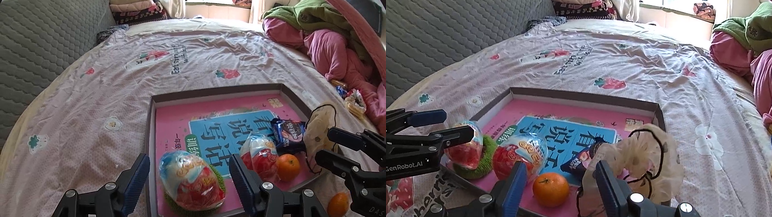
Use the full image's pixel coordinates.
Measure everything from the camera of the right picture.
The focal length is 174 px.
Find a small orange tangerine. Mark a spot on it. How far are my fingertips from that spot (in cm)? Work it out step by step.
Where the fingertips would meet: pixel (564, 167), depth: about 12.9 cm
Small orange tangerine: pixel (550, 189), depth: about 16.2 cm
Forward = object depth - fingertip depth = 16.2 - 12.9 = 3.3 cm
Right of the fingertips: about -1.3 cm
Down from the fingertips: about 3.1 cm
Straight-line distance = sqrt(forward^2 + right^2 + down^2) = sqrt(3.3^2 + (-1.3)^2 + 3.1^2) = 4.7 cm
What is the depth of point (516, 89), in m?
0.37
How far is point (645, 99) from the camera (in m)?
0.34
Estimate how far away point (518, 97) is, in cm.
37.2
